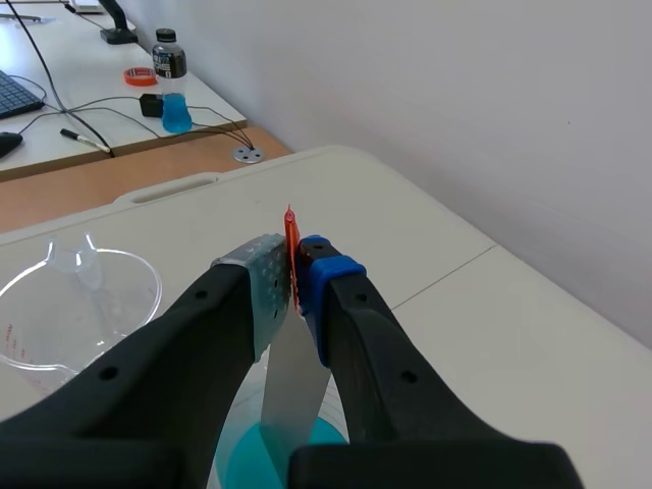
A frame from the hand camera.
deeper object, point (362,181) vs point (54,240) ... point (362,181)
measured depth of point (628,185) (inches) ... 18
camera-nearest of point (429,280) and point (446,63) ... point (429,280)
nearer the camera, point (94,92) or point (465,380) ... point (465,380)
